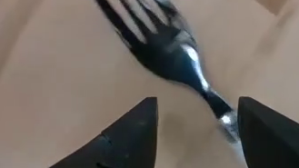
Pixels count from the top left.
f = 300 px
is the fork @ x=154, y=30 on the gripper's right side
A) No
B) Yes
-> A
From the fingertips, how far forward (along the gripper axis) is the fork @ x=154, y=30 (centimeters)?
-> 0.9 cm.
